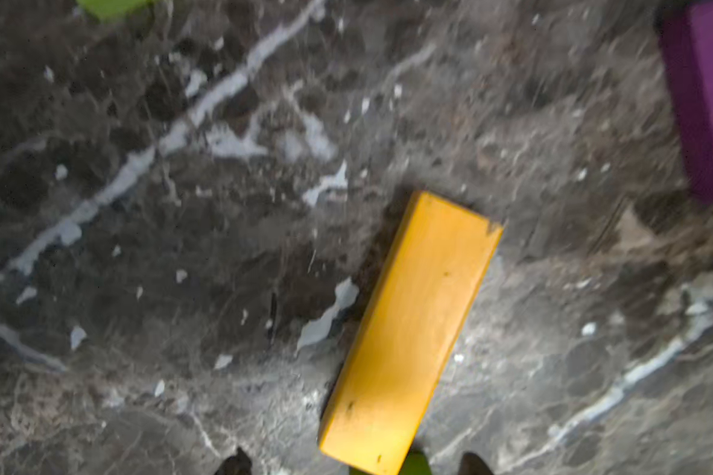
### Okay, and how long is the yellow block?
9.0 cm.

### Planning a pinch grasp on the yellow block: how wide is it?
3.1 cm.

